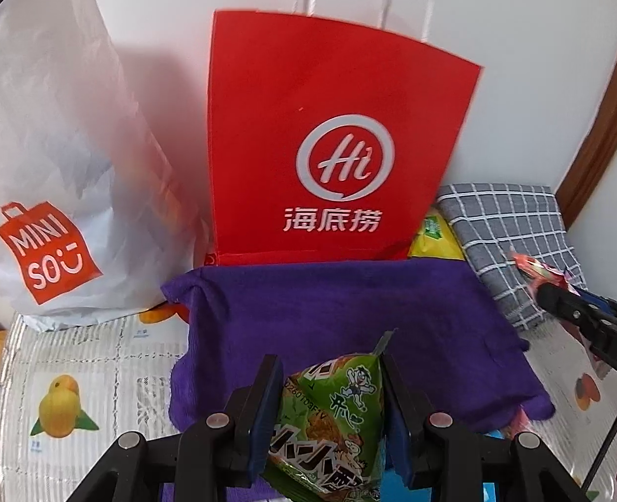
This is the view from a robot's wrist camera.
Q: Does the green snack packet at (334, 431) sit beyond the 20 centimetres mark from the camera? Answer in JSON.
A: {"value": false}
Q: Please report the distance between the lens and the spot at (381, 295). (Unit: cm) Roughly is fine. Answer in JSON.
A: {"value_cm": 33}
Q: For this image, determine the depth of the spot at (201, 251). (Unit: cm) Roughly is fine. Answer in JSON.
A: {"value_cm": 32}
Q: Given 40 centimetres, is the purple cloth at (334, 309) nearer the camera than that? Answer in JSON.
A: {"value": true}
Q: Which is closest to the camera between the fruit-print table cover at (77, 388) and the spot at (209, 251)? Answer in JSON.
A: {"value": "fruit-print table cover at (77, 388)"}
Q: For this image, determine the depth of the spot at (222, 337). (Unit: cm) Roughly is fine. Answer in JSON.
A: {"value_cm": 27}
